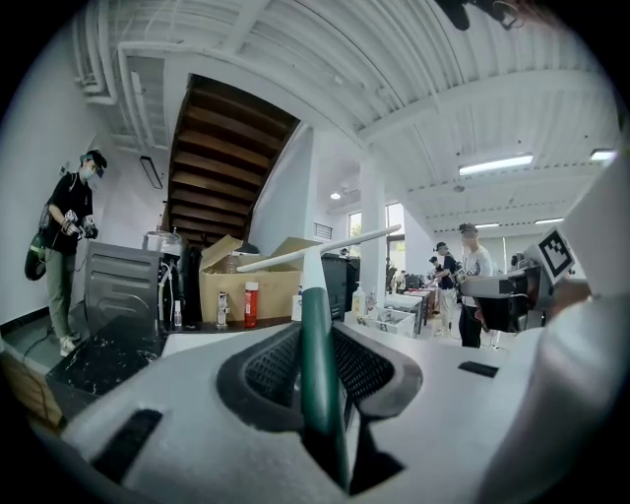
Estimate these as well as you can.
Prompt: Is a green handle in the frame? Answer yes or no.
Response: yes

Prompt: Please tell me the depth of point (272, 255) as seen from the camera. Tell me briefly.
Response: Depth: 1.31 meters.

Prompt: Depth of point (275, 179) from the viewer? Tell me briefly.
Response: About 2.04 meters.

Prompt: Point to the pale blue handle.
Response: I can't find the pale blue handle in this picture.

